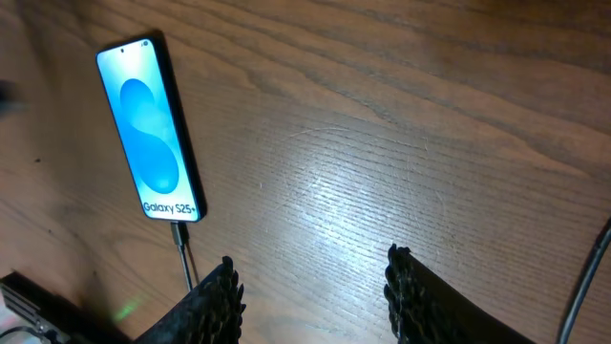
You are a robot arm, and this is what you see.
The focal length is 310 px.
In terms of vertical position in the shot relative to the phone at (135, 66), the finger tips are further down.
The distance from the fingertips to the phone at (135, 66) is 23.5 cm.
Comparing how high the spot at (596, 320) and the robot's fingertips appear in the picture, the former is lower.
